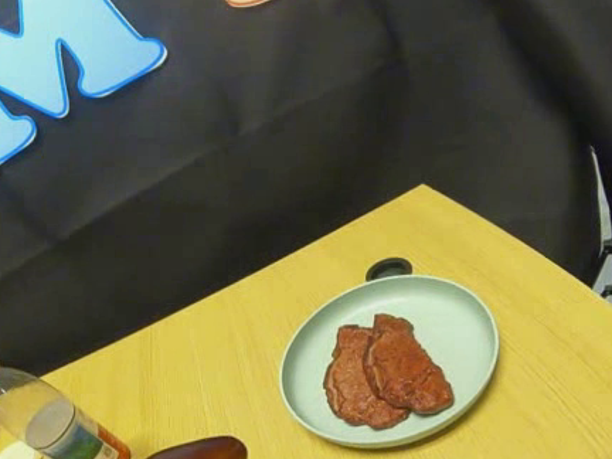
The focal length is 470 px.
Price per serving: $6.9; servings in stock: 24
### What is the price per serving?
$6.9

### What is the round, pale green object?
It is a plate.

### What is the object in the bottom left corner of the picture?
It is a clear bottle, only partly in view.

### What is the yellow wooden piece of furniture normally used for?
Holding things on top

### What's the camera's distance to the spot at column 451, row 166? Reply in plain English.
77.4 centimetres, roughly.

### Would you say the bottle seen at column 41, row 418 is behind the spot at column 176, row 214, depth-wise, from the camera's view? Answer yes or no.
no

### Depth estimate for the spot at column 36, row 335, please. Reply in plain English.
Somewhere near 66.4 centimetres.

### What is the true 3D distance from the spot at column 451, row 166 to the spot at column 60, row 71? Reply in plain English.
Around 65.2 centimetres.

